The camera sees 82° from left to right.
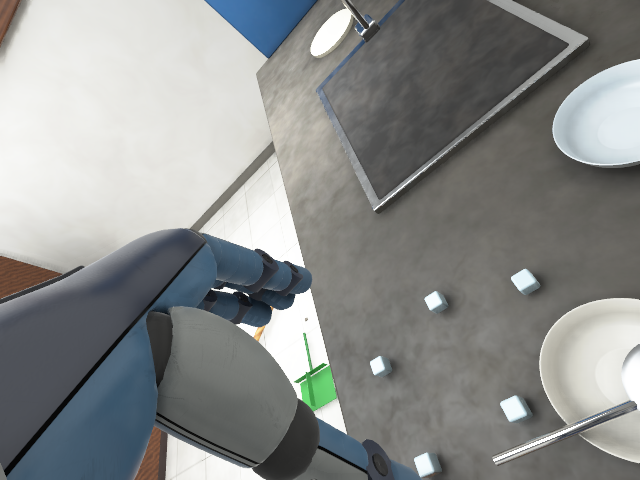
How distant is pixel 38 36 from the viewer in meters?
2.24

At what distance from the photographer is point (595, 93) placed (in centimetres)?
59.7

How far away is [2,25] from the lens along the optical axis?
6.934ft

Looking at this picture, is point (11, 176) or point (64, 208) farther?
point (64, 208)

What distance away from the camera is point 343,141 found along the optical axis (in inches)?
40.68

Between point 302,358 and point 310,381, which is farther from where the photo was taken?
point 302,358

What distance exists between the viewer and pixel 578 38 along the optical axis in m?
0.66

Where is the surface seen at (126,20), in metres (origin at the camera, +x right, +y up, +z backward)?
(-1.205, 1.367, -2.285)

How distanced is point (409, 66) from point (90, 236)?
11.241 ft

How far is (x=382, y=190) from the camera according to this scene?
846 millimetres

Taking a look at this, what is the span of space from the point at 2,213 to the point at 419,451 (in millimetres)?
3753

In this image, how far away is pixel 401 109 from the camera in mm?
912

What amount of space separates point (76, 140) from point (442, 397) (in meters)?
3.11

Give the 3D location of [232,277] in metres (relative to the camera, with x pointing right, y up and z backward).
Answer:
(-0.032, -0.014, -0.135)

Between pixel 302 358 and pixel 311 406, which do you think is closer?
pixel 311 406

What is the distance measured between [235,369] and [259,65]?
2.91 meters

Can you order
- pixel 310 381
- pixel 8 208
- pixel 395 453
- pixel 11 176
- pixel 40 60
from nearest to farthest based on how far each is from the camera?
pixel 395 453
pixel 310 381
pixel 40 60
pixel 11 176
pixel 8 208

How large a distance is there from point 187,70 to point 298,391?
7.343 feet

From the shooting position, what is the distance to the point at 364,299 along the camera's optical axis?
79.0 centimetres

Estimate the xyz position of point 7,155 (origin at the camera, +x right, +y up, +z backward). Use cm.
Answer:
(-231.0, 62.5, -271.2)

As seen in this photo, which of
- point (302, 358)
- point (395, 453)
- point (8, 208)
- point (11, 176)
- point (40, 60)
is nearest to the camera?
point (395, 453)

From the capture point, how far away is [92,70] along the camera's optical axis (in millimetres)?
2439

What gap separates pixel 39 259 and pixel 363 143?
147.66 inches
